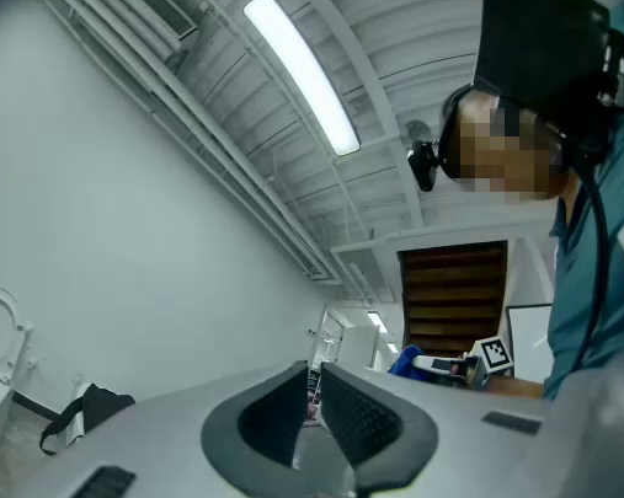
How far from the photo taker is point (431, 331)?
2183 millimetres

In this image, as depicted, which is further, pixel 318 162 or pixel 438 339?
pixel 438 339

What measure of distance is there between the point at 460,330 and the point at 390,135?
250.8cm

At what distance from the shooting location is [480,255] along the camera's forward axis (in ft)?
5.545

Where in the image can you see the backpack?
[90,408]

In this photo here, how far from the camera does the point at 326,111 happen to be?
42.34 inches

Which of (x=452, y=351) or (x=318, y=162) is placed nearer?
(x=318, y=162)

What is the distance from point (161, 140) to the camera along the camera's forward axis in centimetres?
136.8

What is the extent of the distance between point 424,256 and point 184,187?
8.805 ft

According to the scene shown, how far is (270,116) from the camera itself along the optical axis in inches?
59.34

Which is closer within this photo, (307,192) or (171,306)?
(171,306)

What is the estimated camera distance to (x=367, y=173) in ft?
5.622

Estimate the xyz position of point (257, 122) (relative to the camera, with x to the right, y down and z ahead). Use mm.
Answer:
(-500, -1207, 1578)

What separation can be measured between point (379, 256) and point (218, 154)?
6.673 ft

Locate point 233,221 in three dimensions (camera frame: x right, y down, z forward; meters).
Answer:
(-0.850, -0.306, 1.940)

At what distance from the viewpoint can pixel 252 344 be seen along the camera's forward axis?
1.851 m

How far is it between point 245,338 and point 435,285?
2.423m

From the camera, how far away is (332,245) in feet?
8.943
